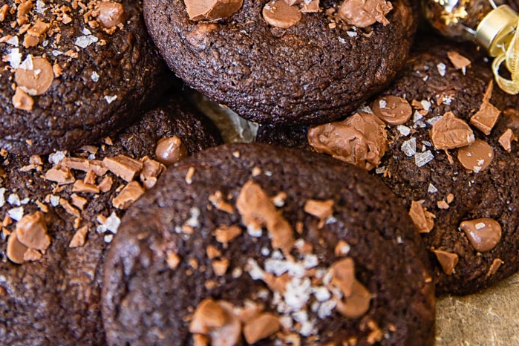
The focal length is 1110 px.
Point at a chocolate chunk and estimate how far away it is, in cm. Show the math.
Pixel: (352, 139)
Opposite edges: (308, 136), (387, 142)
Apparent span = sqrt((387 - 308)^2 + (142 - 136)^2) = 79 px
Actual span: about 2.1 cm
Distance = focal length * actual span / apparent span = 1110 * 2.1 / 79 = 29.5 cm
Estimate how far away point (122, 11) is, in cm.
29.6
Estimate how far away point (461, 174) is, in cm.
28.8
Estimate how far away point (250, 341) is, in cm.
25.5
